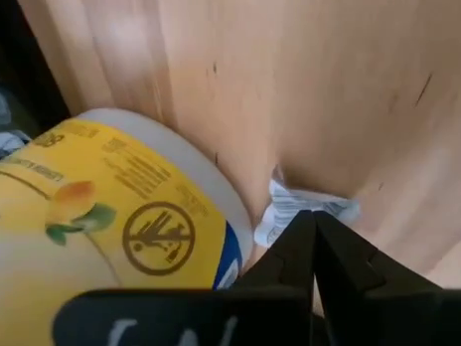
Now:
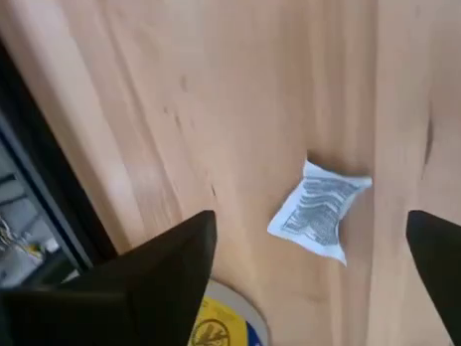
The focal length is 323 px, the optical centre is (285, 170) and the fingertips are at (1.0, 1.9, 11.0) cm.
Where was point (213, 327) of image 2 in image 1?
[169, 217]
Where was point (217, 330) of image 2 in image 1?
[175, 224]
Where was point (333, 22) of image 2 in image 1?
out of view
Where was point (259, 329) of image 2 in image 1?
[246, 239]
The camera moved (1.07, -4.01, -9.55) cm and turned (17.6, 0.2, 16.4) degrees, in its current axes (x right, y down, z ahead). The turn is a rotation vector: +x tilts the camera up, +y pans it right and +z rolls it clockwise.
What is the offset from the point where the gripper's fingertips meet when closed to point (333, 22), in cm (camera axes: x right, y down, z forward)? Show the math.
Match in image 1: out of view, so can't triangulate
Estimated depth ≈ 11.8 cm
Right of the camera = (x - centre x) * depth / focal length = (333 - 285) * 11.8 / 323 = 1.8 cm
Down from the camera = (y - centre y) * depth / focal length = (22 - 170) * 11.8 / 323 = -5.4 cm
Offset = (right, down, depth) - fingertips = (1.8, -5.4, 11.8) - (1.0, 1.9, 11.0) = (0.8, -7.3, 0.8) cm
Would closing now pinch that exact spot? no
